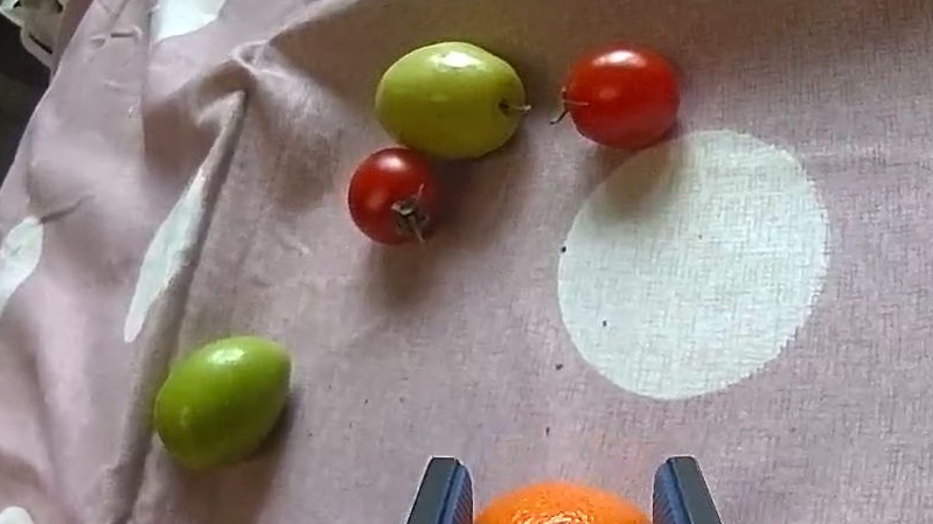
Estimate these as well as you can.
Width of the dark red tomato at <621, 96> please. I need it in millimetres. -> 30 millimeters
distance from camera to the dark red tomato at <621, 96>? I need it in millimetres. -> 174 millimeters
